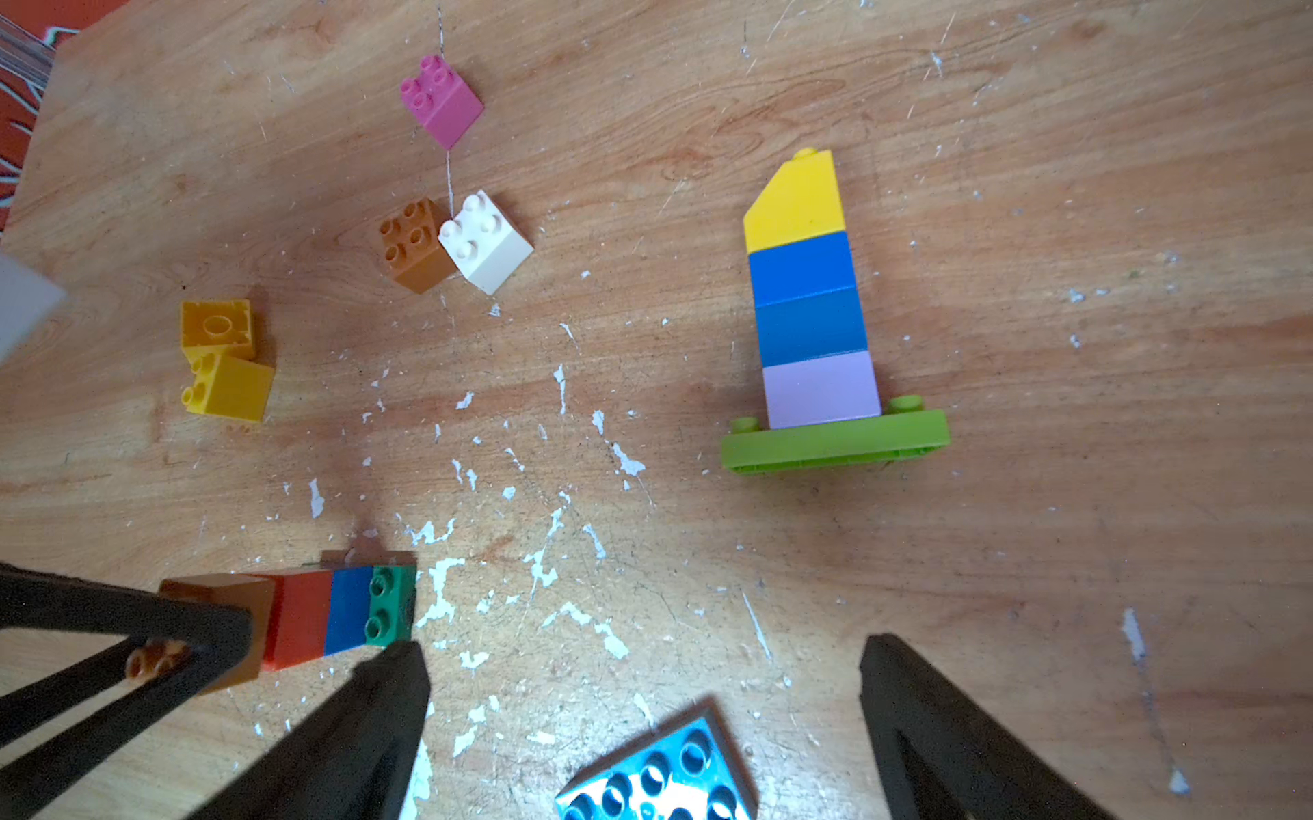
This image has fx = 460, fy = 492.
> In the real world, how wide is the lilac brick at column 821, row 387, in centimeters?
1.9cm
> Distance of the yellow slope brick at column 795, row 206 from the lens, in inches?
6.2in
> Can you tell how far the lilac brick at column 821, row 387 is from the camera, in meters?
0.143m
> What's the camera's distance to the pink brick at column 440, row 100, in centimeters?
24.9cm
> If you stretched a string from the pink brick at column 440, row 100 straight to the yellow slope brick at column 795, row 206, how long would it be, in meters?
0.206m
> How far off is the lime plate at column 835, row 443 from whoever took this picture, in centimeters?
13.8cm
